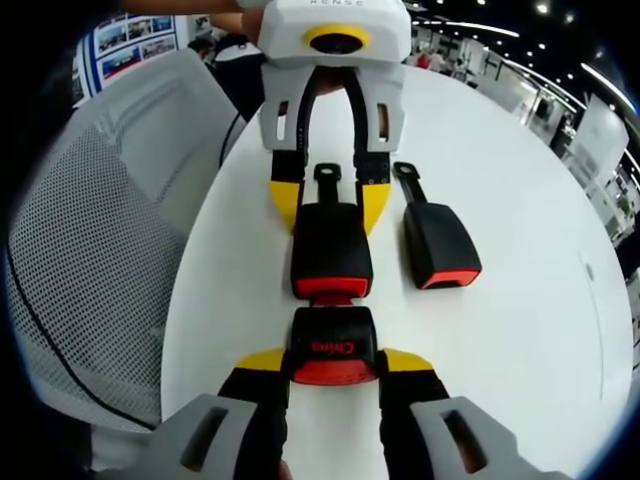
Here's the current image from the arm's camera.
depth of the spot at [248, 405]: 5 centimetres.
depth of the spot at [471, 94]: 67 centimetres.
the spot at [471, 94] → the spot at [416, 286] length: 115 centimetres.
distance to the spot at [227, 272] minus distance to the spot at [217, 358]: 4 centimetres.
the spot at [227, 272] distance from the spot at [217, 358]: 7 centimetres.
camera-to-spot at [276, 254] distance: 17 centimetres.
the spot at [416, 286] depth value: 15 centimetres.
